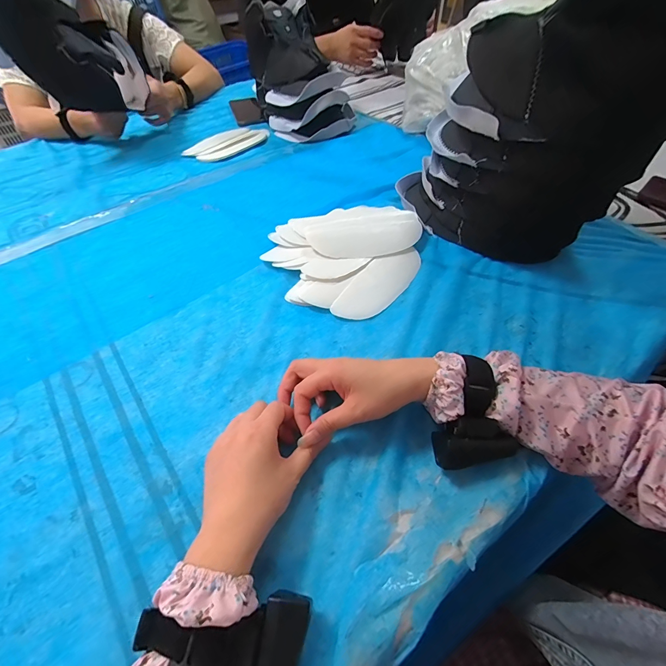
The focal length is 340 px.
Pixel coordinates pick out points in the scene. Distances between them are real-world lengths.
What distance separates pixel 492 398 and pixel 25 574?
1.375ft

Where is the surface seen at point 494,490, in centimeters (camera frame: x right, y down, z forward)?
(14.5, 14.1, 30.9)

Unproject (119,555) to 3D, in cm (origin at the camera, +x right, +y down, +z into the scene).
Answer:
(-17.9, 18.7, 28.9)

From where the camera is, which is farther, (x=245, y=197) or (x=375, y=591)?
(x=245, y=197)

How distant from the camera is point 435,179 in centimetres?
53.6

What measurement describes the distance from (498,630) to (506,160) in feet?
1.803

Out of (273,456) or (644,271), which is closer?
(273,456)

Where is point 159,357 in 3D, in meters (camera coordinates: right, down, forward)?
(-0.208, 0.030, 0.412)

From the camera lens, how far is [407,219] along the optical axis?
534 mm

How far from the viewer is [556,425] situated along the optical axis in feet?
0.970

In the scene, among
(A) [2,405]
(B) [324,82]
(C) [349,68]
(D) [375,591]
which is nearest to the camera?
(D) [375,591]

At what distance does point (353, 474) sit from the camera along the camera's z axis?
324mm

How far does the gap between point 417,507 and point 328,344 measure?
0.201m

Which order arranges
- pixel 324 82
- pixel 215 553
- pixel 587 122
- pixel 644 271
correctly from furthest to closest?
pixel 324 82 > pixel 644 271 > pixel 587 122 > pixel 215 553

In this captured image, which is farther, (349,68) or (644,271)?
(349,68)

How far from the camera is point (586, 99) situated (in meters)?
0.319

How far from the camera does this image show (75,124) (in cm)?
76.2

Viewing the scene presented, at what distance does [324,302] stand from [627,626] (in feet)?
1.259

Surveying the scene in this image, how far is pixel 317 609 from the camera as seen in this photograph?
0.867ft

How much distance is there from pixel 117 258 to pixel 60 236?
133 millimetres

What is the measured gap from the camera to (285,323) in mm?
439

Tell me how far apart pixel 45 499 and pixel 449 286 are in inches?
19.62

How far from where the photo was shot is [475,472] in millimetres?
321
